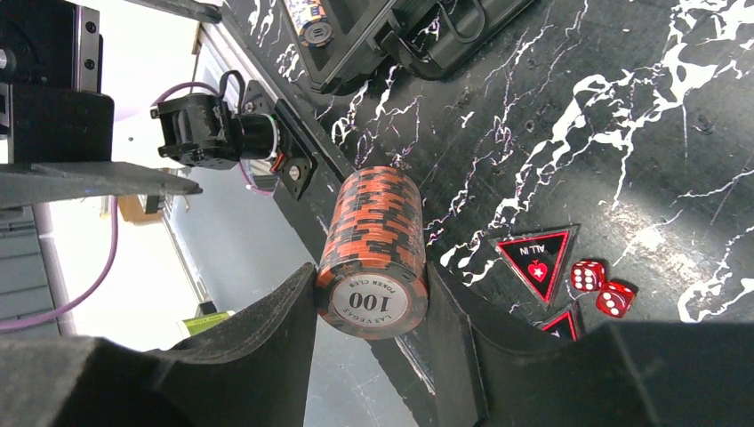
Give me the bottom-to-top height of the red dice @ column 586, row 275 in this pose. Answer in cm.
1.7 cm
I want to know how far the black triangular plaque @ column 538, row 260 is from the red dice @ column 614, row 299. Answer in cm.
5.8 cm
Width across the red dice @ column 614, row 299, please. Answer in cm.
2.0 cm
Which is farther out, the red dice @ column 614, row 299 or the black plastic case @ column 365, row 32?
the black plastic case
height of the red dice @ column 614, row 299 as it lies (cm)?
1.8 cm
